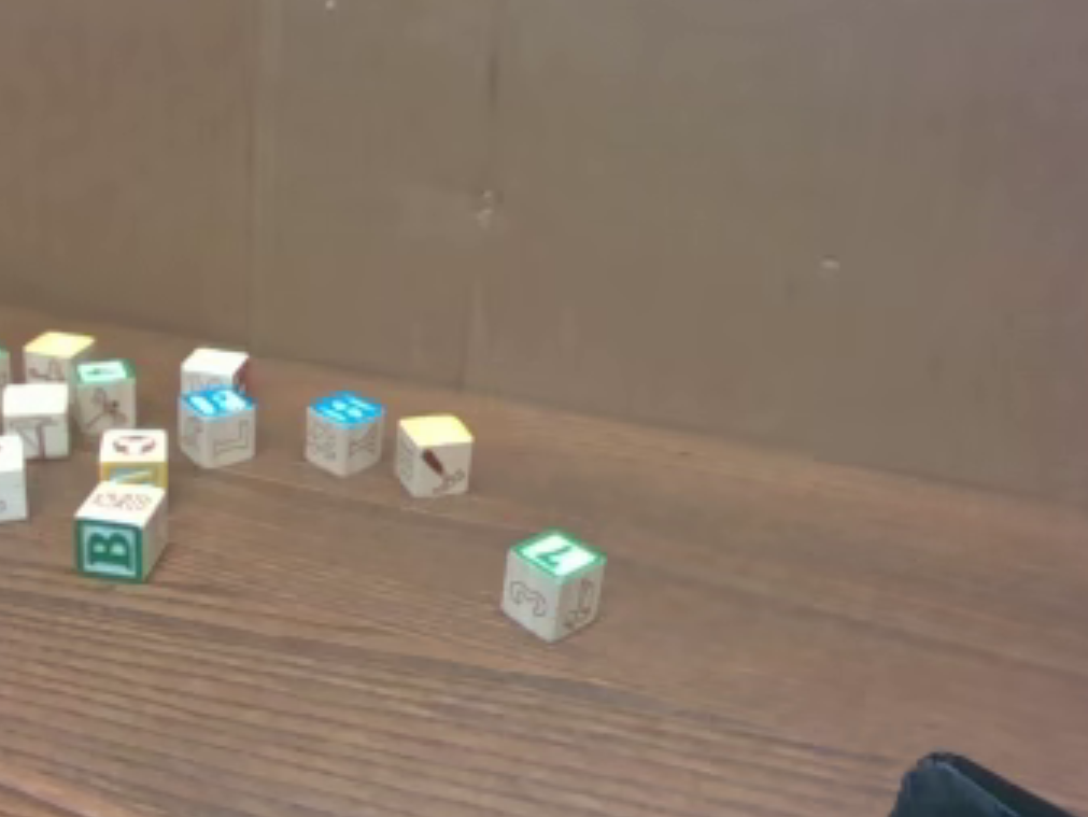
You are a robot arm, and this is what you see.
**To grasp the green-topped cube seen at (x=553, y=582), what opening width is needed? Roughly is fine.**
Approx. 4 cm.

